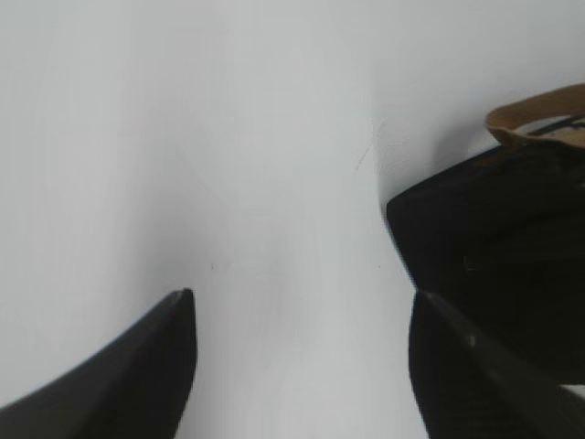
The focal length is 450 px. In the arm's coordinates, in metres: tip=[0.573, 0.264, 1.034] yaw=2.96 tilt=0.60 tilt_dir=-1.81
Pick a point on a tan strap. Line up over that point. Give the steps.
Tan strap: pixel (535, 114)
Spot straight below the gripper: (282, 313)
Gap right in the image ≈ 0.209 m
Gap up in the image ≈ 0.167 m
Image right, in the arm's axes = (cos(yaw), sin(yaw)) = (cos(2.96), sin(2.96)) = (-0.984, 0.181)
Image up, in the arm's axes = (-sin(yaw), cos(yaw)) = (-0.181, -0.984)
Move = gap right * image right + gap up * image up = 0.209 * (-0.984, 0.181) + 0.167 * (-0.181, -0.984) = (-0.236, -0.126) m
Goal = tip + move = (0.573, 0.264) + (-0.236, -0.126) = (0.337, 0.138) m
Distance to move = sqrt((-0.236)^2 + (-0.126)^2) = 0.268 m
Lined up before moving (within 0.02 m)? 0.268 >= 0.02, so no
